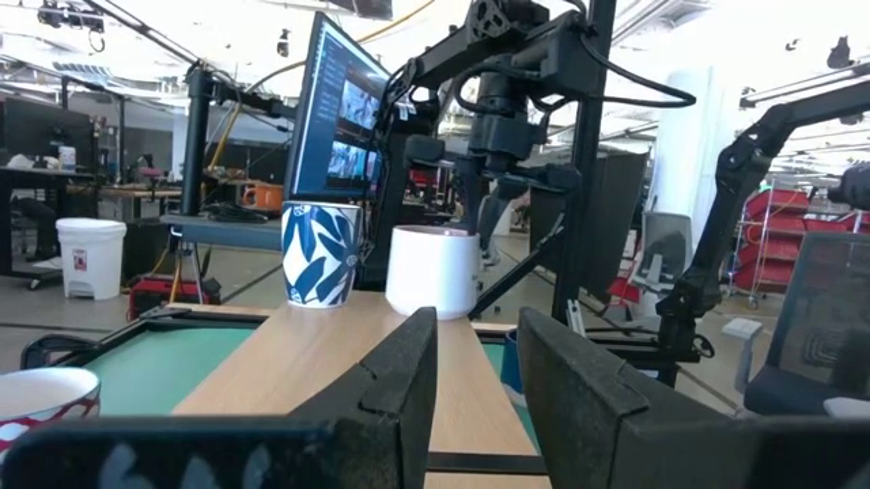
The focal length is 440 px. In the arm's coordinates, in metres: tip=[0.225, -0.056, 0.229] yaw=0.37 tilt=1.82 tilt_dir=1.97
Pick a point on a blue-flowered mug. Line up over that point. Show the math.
Blue-flowered mug: pixel (318, 223)
Going straight down, the gripper lands: below the image
Gap right in the image ~ -0.129 m
Gap up in the image ~ 0.326 m
Image right, in the arm's axes = (cos(yaw), sin(yaw)) = (cos(0.37), sin(0.37)) = (0.932, 0.362)
Image up, in the arm's axes = (-sin(yaw), cos(yaw)) = (-0.362, 0.932)
Move = gap right * image right + gap up * image up = -0.129 * (0.932, 0.362) + 0.326 * (-0.362, 0.932) = (-0.238, 0.257) m
Target = tip + move = (0.225, -0.056) + (-0.238, 0.257) = (-0.013, 0.201) m
Length of the move = sqrt((-0.238)**2 + 0.257**2) = 0.350 m
Lined up before moving (within 0.02 m)? 0.350 >= 0.02, so no
